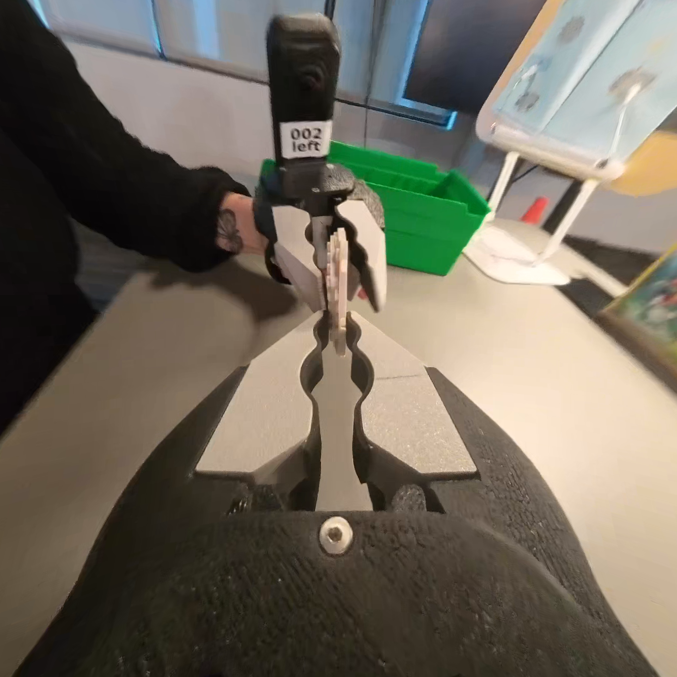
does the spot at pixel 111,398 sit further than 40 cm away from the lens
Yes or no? no
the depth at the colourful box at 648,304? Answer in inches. 14.5 in
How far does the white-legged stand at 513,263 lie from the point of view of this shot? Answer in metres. 0.491 m
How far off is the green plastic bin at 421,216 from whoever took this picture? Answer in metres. 0.352 m
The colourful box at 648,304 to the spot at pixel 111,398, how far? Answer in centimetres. 59.3 cm
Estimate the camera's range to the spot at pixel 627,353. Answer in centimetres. 35.6 cm
